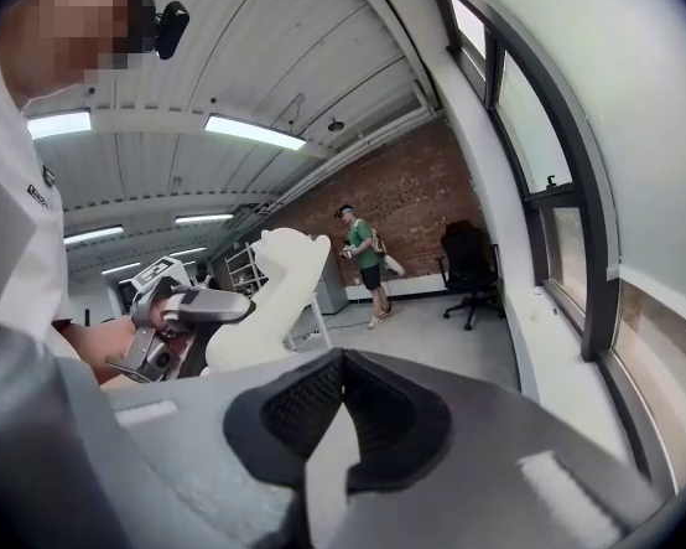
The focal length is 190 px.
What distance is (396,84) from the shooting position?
149.1cm

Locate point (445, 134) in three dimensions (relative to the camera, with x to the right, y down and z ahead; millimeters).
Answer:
(1288, -1726, 1828)

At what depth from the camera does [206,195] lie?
8.841ft

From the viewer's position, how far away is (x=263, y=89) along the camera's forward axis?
1.186 meters

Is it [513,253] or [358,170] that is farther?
[358,170]

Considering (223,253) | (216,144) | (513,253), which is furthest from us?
(223,253)

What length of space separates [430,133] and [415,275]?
195.9cm

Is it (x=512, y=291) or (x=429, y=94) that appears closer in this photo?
(x=512, y=291)

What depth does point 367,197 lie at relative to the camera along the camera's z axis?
2.723 m

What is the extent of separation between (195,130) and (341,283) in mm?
2930

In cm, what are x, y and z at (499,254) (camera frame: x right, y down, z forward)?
(127.3, -13.8, 127.5)

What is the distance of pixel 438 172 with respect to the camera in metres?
2.042

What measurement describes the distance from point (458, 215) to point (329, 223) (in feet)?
6.829

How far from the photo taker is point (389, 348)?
1.696 m

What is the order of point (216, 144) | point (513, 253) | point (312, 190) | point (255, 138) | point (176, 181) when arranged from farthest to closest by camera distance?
point (312, 190), point (176, 181), point (216, 144), point (255, 138), point (513, 253)

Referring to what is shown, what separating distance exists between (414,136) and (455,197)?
98.5cm

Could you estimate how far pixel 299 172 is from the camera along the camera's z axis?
3236 millimetres

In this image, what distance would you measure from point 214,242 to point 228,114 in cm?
430.0

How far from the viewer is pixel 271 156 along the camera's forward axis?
2395mm

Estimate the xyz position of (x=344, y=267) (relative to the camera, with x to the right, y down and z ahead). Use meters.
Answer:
(0.034, -0.131, 3.352)

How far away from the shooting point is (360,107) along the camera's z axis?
71.29 inches

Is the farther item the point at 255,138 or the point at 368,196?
the point at 368,196

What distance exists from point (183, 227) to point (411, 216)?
481.7 cm
